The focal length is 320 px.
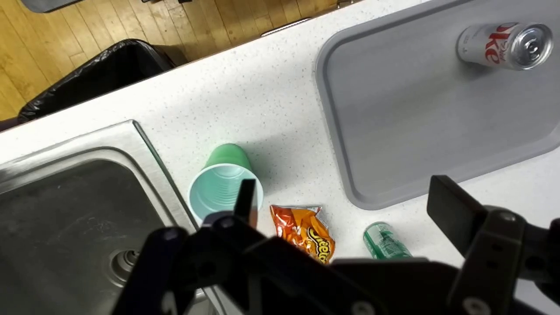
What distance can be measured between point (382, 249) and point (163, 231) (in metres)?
0.483

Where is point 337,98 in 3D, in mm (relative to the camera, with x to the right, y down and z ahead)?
(82, -84, 483)

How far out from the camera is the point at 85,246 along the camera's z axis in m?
0.655

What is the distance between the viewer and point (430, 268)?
0.091 meters

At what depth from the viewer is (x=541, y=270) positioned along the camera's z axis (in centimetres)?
10.9

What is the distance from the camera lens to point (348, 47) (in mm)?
457

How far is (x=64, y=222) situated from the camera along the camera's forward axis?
625 millimetres

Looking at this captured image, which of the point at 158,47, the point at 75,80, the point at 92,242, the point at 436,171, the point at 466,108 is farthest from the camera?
the point at 158,47

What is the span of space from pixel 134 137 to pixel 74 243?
0.344 m

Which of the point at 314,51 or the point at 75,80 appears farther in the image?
the point at 75,80

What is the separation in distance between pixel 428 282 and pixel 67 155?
52.1cm

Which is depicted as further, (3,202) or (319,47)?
(3,202)

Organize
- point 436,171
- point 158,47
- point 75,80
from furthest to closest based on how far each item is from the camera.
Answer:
point 158,47, point 75,80, point 436,171

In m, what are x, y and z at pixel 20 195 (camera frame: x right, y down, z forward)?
(-0.481, 0.076, 0.585)

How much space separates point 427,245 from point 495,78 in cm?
32.4

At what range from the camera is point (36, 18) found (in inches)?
44.89

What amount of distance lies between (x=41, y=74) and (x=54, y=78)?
0.047m

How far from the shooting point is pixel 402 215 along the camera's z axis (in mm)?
586

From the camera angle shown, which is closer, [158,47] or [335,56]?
[335,56]

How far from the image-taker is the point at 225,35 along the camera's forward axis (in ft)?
4.110

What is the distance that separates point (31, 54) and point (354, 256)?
1337 mm

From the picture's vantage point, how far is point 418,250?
0.624 m

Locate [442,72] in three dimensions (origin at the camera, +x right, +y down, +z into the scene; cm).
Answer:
(24.4, -12.4, 48.9)
